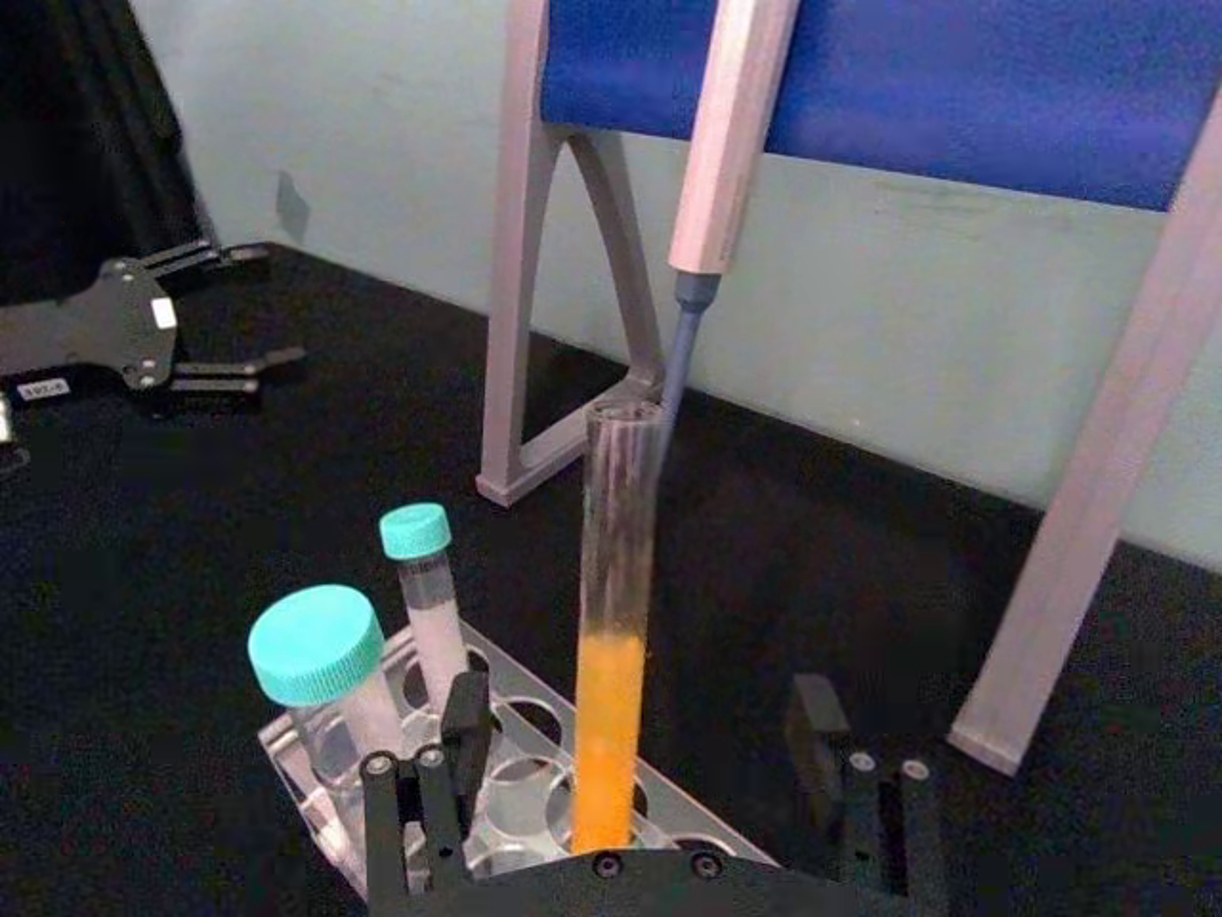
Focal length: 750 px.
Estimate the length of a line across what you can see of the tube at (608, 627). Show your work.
Actual size ≈ 1.7 cm
Edges: (581, 625), (645, 630)
Size in pixels = √((645 - 581)² + (630 - 625)²) = 64 px
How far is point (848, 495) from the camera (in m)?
0.44
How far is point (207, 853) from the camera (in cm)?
28.3
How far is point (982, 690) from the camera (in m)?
0.29
